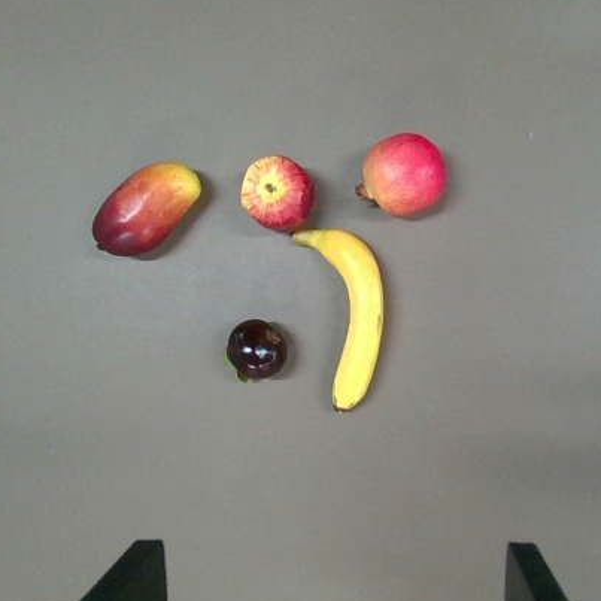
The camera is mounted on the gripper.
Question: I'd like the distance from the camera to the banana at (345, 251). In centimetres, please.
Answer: Roughly 57 centimetres

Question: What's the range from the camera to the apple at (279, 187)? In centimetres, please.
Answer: Roughly 54 centimetres

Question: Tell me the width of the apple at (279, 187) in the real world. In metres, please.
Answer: Roughly 0.07 metres

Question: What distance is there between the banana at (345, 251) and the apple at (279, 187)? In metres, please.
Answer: Roughly 0.09 metres

